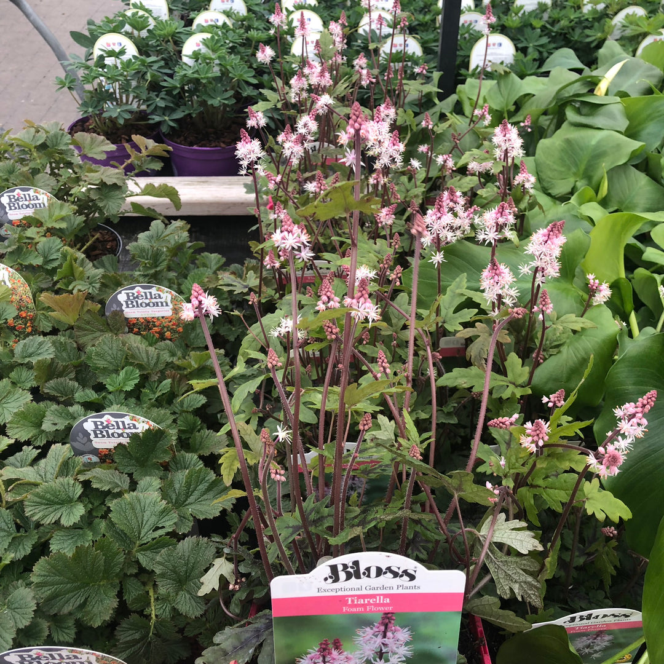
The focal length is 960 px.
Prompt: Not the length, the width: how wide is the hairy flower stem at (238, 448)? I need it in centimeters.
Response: about 0.4 cm

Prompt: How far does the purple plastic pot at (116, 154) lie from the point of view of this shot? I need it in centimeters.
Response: about 132.6 cm

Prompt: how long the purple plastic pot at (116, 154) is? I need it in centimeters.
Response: about 13.6 cm

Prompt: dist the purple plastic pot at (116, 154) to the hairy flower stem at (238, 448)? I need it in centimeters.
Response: about 79.6 cm

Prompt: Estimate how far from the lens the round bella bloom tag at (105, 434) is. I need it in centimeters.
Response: about 81.0 cm

